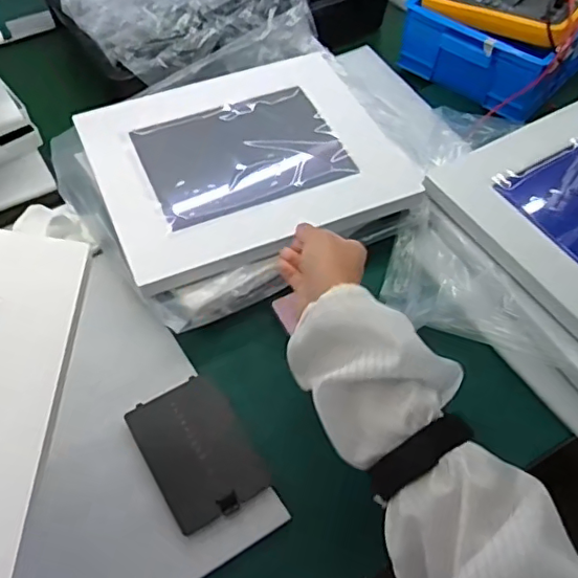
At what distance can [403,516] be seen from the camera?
34.6 centimetres

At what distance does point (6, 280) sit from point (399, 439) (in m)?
0.257

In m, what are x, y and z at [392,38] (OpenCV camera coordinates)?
(0.154, -0.372, 0.893)

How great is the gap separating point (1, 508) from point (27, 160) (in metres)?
0.455

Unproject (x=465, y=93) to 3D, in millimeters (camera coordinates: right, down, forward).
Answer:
(228, -251, 771)

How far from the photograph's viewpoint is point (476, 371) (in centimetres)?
53.8

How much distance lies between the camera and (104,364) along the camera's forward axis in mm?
538

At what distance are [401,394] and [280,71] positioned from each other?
46.6 cm

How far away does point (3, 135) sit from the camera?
632mm

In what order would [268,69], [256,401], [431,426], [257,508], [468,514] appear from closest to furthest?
[468,514]
[431,426]
[257,508]
[256,401]
[268,69]

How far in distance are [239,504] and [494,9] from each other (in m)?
0.622

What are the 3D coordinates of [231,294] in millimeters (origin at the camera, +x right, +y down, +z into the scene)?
(-53, 6, 542)

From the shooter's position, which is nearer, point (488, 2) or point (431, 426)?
point (431, 426)

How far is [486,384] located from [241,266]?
0.821 ft

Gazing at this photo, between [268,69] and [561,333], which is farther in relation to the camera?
[268,69]

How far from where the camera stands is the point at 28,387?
1.037 ft

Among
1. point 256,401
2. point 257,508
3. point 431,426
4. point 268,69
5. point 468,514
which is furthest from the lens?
point 268,69

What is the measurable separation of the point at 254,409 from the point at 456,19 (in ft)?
1.750

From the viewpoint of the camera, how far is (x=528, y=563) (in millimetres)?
302

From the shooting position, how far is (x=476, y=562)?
0.301 meters

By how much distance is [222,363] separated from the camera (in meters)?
0.543

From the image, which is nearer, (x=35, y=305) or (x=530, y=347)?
(x=35, y=305)

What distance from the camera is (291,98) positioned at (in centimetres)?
67.3
